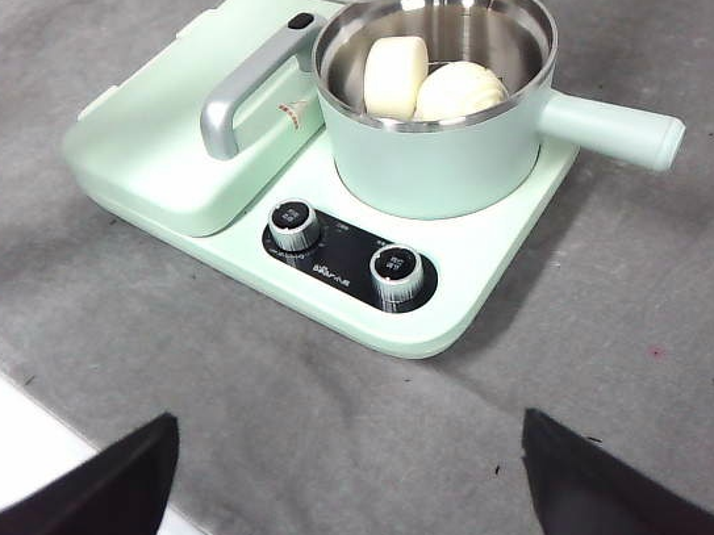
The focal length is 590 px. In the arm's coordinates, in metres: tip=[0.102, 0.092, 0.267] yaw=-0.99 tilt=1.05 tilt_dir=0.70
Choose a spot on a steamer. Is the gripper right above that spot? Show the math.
Steamer: at (438, 147)
Going straight down, the gripper lands: below the picture
Offset right in the picture ≈ 0.028 m
Offset up in the picture ≈ 0.238 m
Picture right, in the arm's axes = (cos(yaw), sin(yaw)) = (cos(-0.99), sin(-0.99)) = (0.549, -0.836)
Picture up, in the arm's axes = (-sin(yaw), cos(yaw)) = (0.836, 0.549)
Move = offset right × picture right + offset up × picture up = 0.028 × (0.549, -0.836) + 0.238 × (0.836, 0.549) = (0.214, 0.107) m
Goal = tip + move = (0.102, 0.092) + (0.214, 0.107) = (0.316, 0.199) m
Distance to move = √(0.214² + 0.107²) = 0.239 m
Lined up (within 0.02 m)? 0.239 ≥ 0.02, so no
